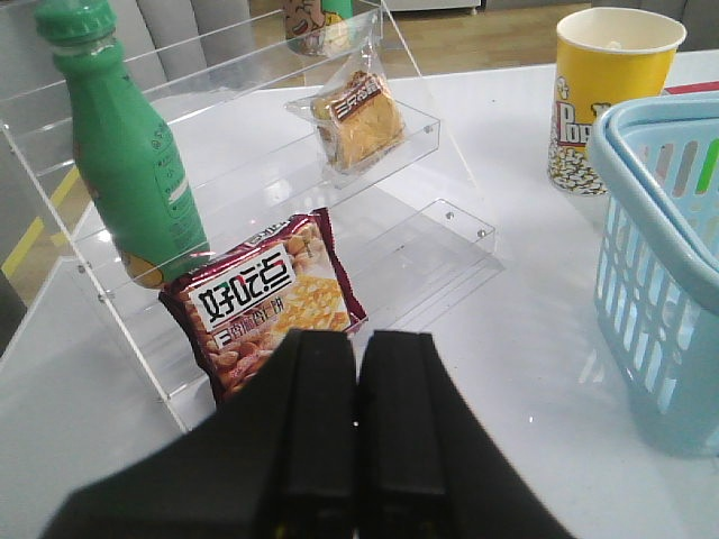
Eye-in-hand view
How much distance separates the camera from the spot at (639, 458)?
402 mm
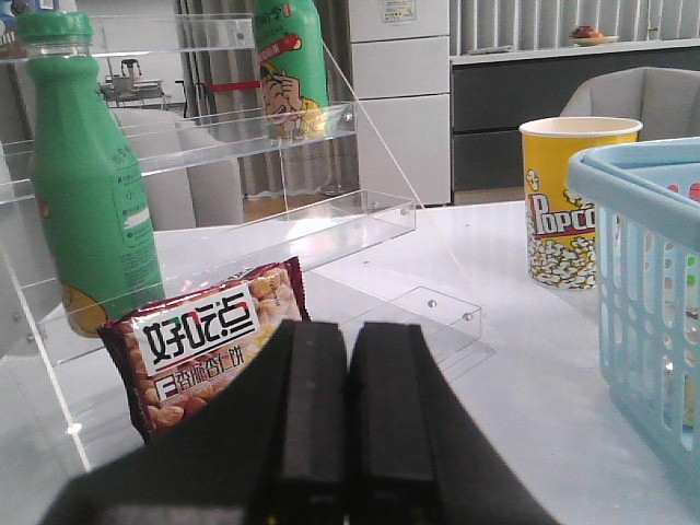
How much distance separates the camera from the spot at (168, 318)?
339 mm
